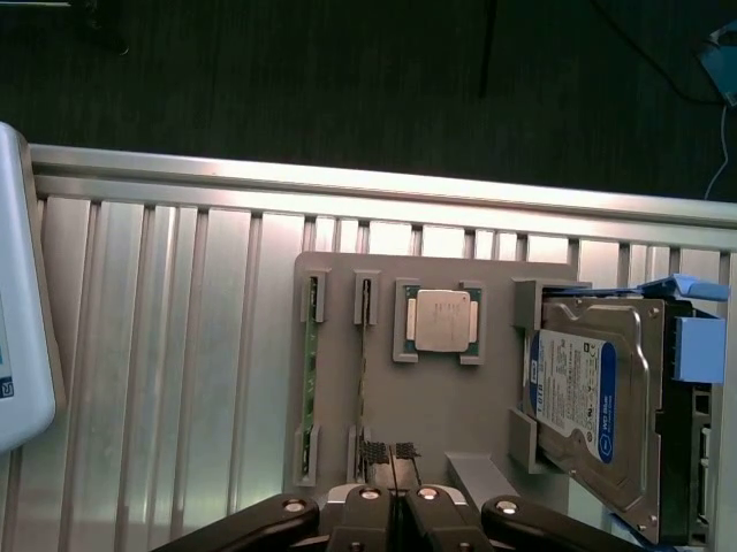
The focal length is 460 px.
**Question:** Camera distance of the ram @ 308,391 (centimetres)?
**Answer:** approximately 30.8 cm

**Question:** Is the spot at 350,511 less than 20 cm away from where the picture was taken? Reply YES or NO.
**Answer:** YES

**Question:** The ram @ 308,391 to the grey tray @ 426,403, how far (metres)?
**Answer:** approximately 0.086 m

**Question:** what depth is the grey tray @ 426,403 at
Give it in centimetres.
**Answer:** approximately 32.6 cm

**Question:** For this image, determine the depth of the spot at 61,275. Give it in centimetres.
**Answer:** approximately 32.7 cm

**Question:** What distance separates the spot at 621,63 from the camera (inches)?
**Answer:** approximately 48.5 in

